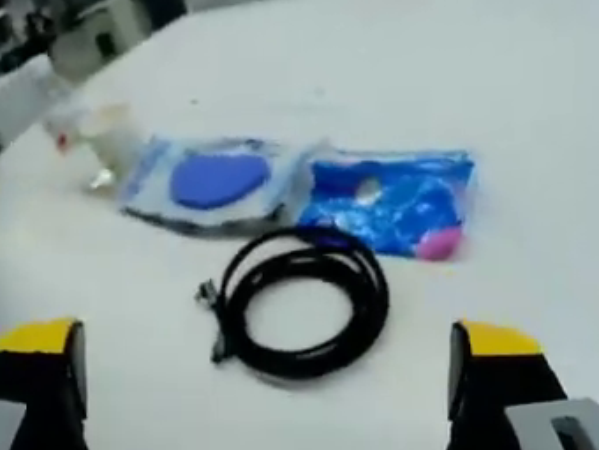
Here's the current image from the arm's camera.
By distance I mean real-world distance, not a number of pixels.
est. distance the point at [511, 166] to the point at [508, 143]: 1.3 in
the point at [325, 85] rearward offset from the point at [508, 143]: 6.2 in
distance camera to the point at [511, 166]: 11.3 in
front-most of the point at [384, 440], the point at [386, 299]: the point at [384, 440]
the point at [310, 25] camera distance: 25.8 in
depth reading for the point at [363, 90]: 16.9 in
